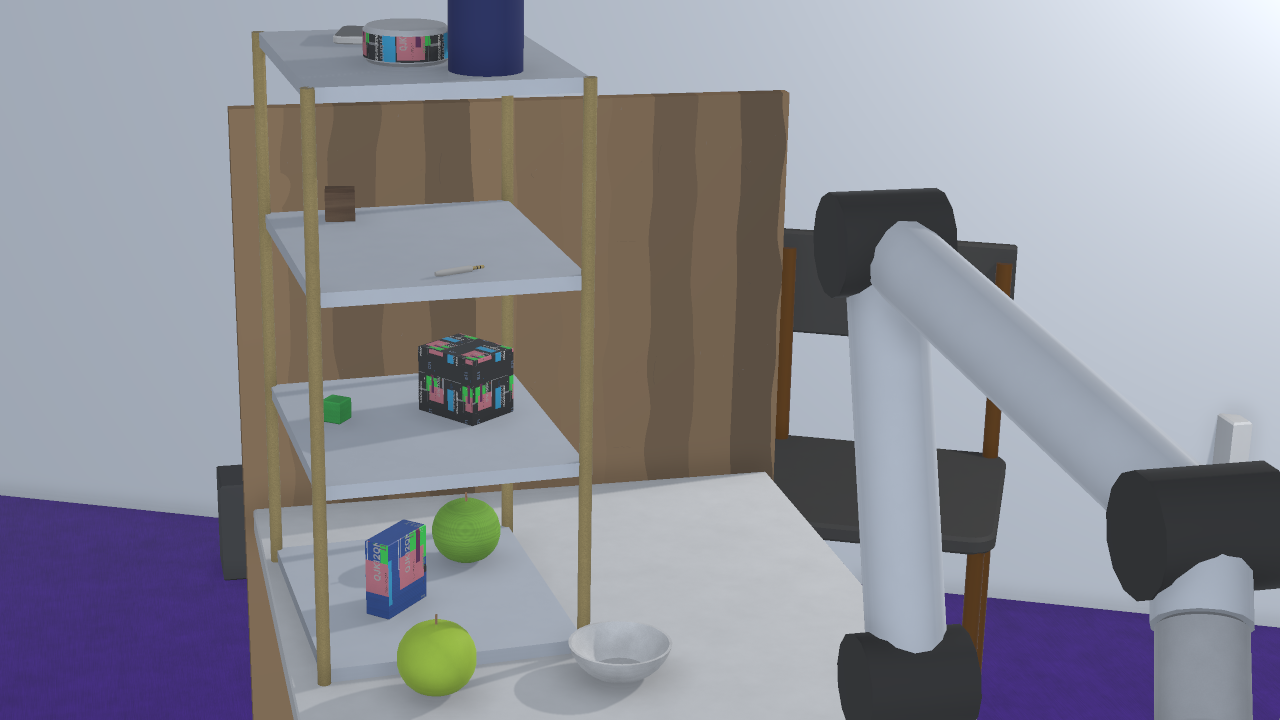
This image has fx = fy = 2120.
The box at (395,569) is how far from the camera (m)?
2.22
If I'm looking through this camera, how far away is the spot at (513,556) (m)?
2.39
What's the depth to the cube at (339,203) (m)?
2.24
